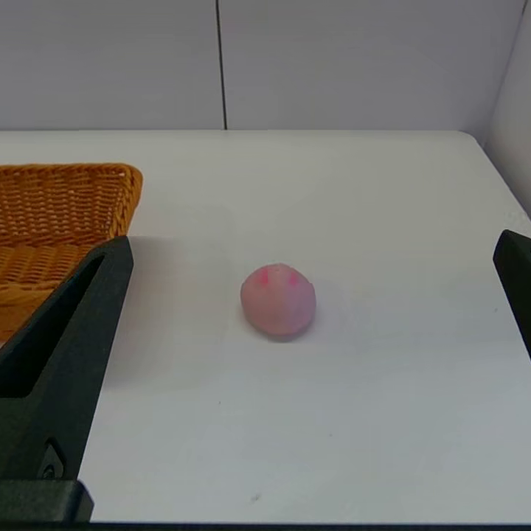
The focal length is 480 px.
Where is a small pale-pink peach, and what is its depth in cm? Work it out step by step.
Pixel: (279, 299)
Edge pixels: (250, 275), (308, 329)
Span in the image = √((308 − 250)² + (329 − 275)²) = 79 px
Physical span ≈ 6.2 cm
Depth = focal length × physical span / span in the image = 480 × 6.2 / 79 = 37.7 cm
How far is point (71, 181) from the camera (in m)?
0.450
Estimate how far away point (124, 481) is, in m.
0.298
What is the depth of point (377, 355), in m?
0.372
